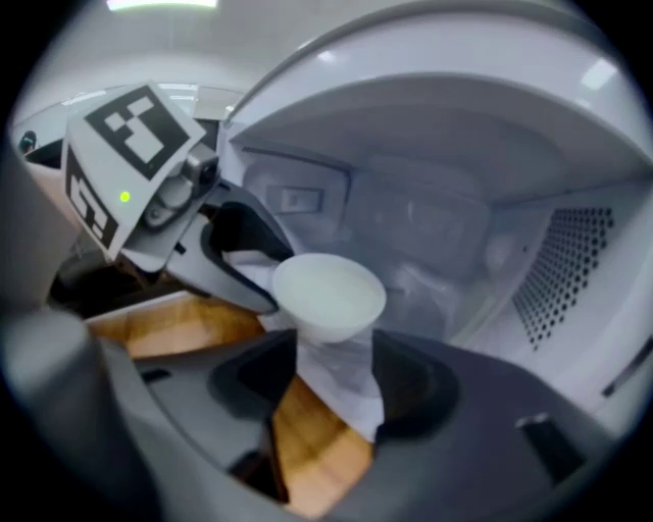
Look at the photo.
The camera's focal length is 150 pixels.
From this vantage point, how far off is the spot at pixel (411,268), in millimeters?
~292 mm
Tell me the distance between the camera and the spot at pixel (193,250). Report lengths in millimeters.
~81 mm
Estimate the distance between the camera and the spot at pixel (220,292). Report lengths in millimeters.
~92 mm
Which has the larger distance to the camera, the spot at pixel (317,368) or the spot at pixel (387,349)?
the spot at pixel (317,368)
